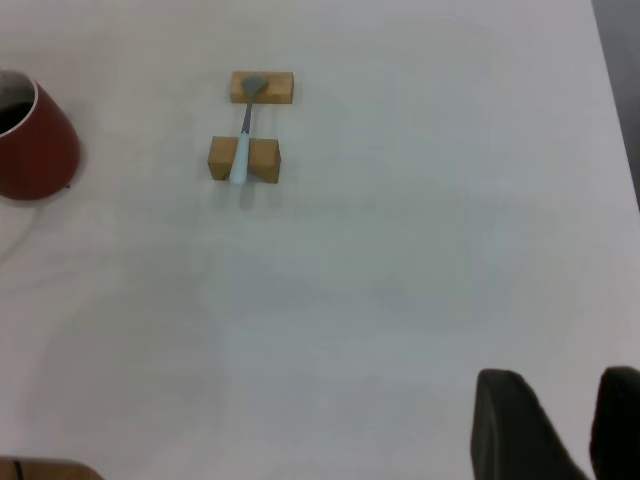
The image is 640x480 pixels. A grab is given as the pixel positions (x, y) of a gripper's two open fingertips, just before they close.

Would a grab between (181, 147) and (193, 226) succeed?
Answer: No

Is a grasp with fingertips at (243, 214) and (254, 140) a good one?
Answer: Yes

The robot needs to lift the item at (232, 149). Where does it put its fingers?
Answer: [[202, 184], [293, 165]]

